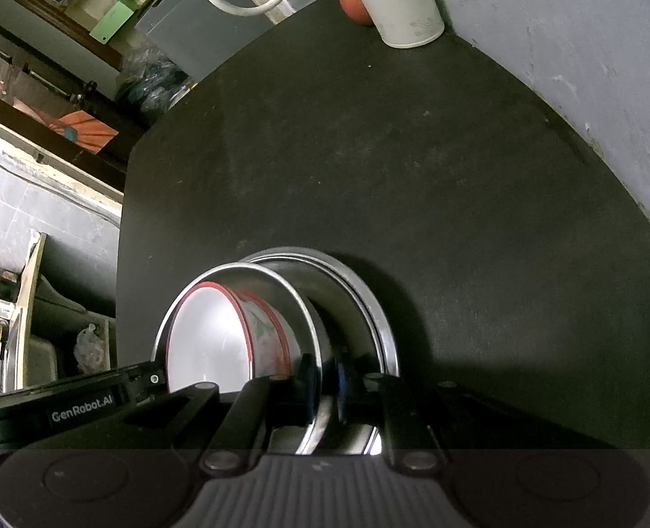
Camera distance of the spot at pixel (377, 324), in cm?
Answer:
16.3 cm
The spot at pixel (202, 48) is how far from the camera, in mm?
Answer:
901 mm
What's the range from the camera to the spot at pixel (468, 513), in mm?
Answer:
38 mm
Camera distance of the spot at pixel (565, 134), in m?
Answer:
0.185 m
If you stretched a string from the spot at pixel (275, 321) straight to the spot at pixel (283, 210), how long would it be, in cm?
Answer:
15.2 cm
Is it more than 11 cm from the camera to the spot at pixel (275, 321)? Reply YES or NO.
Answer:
YES
